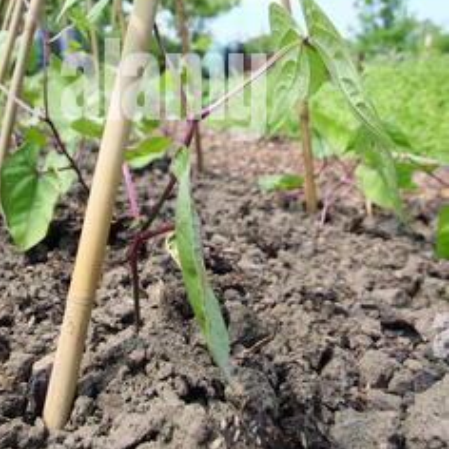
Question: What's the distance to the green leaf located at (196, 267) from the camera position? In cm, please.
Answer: 40.9

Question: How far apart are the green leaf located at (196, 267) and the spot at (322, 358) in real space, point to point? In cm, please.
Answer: 17.1

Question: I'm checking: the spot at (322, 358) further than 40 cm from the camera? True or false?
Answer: true

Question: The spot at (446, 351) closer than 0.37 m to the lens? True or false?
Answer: false

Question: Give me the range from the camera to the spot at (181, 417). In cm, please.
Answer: 44.4

